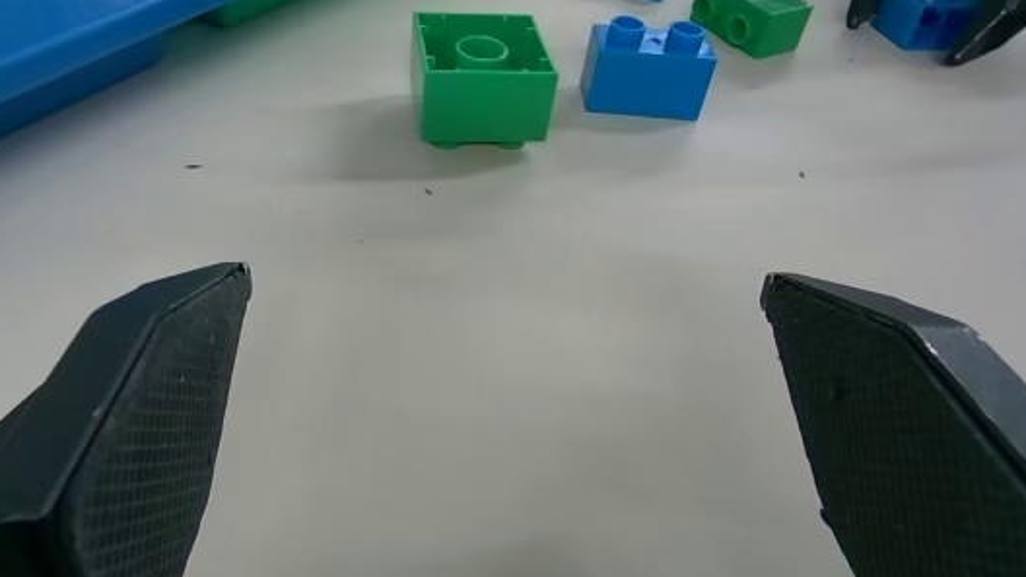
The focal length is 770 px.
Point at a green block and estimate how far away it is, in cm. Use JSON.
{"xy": [484, 74], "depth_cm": 17.3}
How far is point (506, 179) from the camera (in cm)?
18.3
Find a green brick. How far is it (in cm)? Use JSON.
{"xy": [743, 10], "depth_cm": 24.1}
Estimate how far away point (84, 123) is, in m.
0.18
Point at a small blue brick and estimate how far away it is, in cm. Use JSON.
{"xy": [920, 16], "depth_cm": 24.6}
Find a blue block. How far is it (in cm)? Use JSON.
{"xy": [644, 70], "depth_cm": 20.0}
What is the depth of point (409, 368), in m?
0.14
